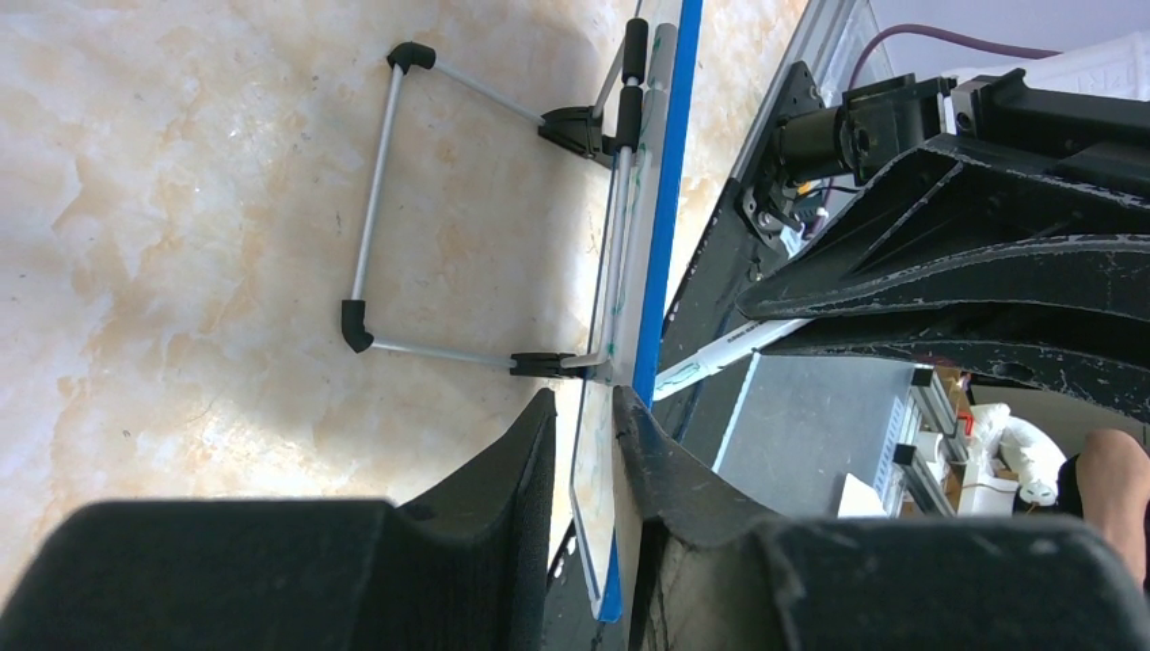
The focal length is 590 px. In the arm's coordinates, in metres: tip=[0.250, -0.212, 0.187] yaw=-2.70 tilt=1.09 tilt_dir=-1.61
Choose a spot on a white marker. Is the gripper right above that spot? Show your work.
White marker: pixel (760, 332)
Spot straight below the gripper: (338, 375)
Error right in the image ≈ 0.077 m
Error up in the image ≈ 0.019 m
Image right, in the arm's axes = (cos(yaw), sin(yaw)) = (cos(-2.70), sin(-2.70)) = (-0.904, -0.427)
Image up, in the arm's axes = (-sin(yaw), cos(yaw)) = (0.427, -0.904)
Move = error right × image right + error up × image up = 0.077 × (-0.904, -0.427) + 0.019 × (0.427, -0.904) = (-0.061, -0.050) m
New position = tip + move = (0.250, -0.212) + (-0.061, -0.050) = (0.189, -0.262) m
Length of the move = √((-0.061)² + (-0.050)²) = 0.079 m
Lined up (within 0.02 m)? 0.079 ≥ 0.02, so no
